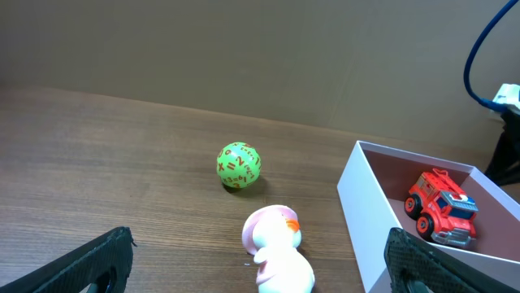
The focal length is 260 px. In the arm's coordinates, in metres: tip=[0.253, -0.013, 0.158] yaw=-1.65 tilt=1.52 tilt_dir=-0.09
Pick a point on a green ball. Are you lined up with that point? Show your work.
Green ball: pixel (238, 165)
Where the gripper would land, going straight down: below the picture
Error right in the picture ~ -0.006 m
Error up in the picture ~ 0.229 m
Picture right, in the arm's axes = (cos(yaw), sin(yaw)) = (cos(-1.65), sin(-1.65)) = (-0.079, -0.997)
Picture up, in the arm's axes = (-sin(yaw), cos(yaw)) = (0.997, -0.079)
Move = error right * picture right + error up * picture up = -0.006 * (-0.079, -0.997) + 0.229 * (0.997, -0.079) = (0.229, -0.012) m
Goal = tip + move = (0.253, -0.013) + (0.229, -0.012) = (0.482, -0.025) m
Length of the move = sqrt(0.229**2 + (-0.012)**2) = 0.229 m
Lined up (within 0.02 m)? 0.229 >= 0.02, so no
